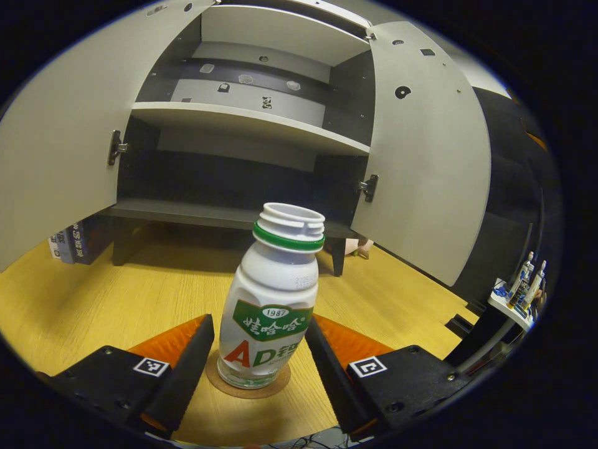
- Of the surface at x=253, y=313 and the cabinet located at x=251, y=128, which is a longer way from the camera?
- the cabinet located at x=251, y=128
- Who's farther from the camera here, the wooden table located at x=114, y=312 or the white bottle located at x=270, y=306?
- the wooden table
- which one is more distant the surface at x=283, y=225 or the surface at x=105, y=139
- the surface at x=105, y=139
- is the surface at x=220, y=88 behind the surface at x=276, y=289 depth-wise
- yes
